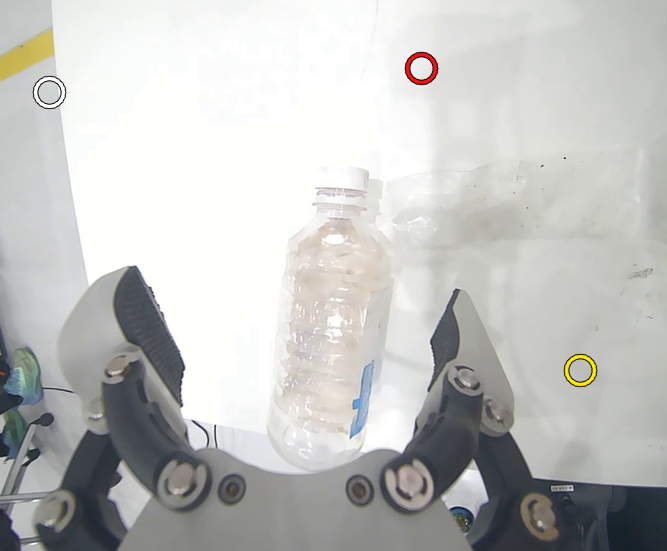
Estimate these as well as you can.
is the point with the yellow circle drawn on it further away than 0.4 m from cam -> No.
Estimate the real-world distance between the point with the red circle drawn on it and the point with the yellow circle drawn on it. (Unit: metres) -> 0.211 m.
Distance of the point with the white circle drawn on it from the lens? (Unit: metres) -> 0.914 m.
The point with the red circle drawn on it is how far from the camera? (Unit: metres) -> 0.181 m.
